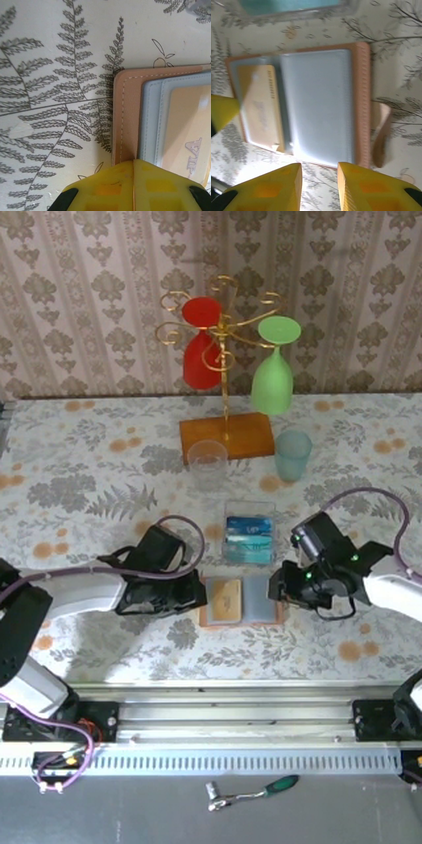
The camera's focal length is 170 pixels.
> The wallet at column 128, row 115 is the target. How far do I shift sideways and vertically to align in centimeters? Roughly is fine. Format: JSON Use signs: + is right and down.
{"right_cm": 0, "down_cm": -3}
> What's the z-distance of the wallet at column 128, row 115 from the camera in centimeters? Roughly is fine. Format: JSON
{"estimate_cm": 8}
